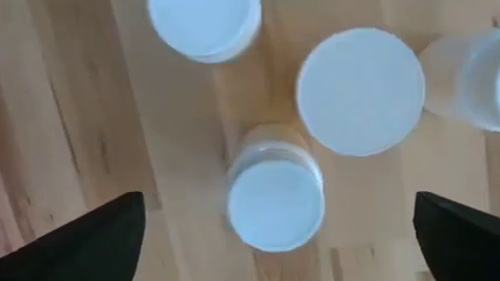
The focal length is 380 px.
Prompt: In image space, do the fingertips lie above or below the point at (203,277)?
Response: Above.

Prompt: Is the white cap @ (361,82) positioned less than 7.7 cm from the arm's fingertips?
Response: Yes.

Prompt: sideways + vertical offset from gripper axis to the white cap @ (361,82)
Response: Right by 2.8 cm and up by 2.9 cm.

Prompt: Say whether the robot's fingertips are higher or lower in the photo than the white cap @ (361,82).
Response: Lower.

